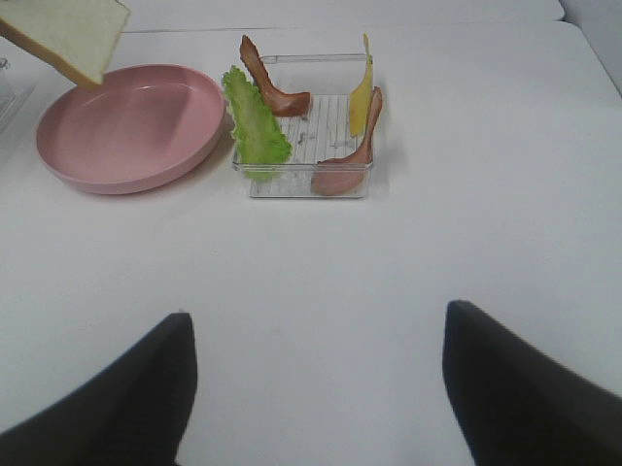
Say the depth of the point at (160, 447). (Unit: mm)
Roughly 96 mm
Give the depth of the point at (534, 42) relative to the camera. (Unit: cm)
Roughly 62.9 cm
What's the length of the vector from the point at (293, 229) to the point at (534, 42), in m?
Roughly 0.422 m
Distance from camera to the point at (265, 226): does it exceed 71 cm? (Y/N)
N
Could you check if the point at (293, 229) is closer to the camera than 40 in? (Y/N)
Y
